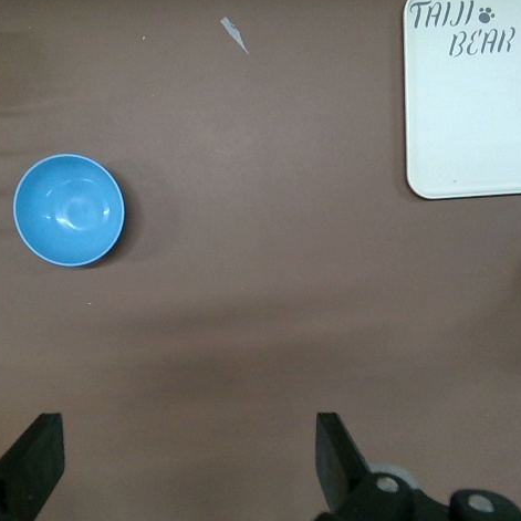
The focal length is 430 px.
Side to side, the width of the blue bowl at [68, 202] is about 13cm.
